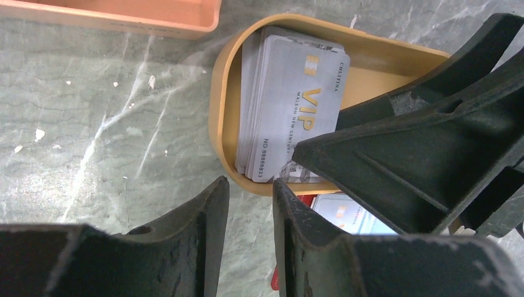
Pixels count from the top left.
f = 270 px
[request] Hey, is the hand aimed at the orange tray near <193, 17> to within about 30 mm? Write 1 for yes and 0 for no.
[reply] 0
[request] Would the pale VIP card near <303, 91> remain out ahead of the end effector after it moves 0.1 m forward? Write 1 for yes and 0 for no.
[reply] 0
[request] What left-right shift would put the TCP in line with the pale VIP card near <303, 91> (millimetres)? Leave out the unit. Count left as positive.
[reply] -31
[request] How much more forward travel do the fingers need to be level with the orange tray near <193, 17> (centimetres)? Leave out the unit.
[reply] 8.0
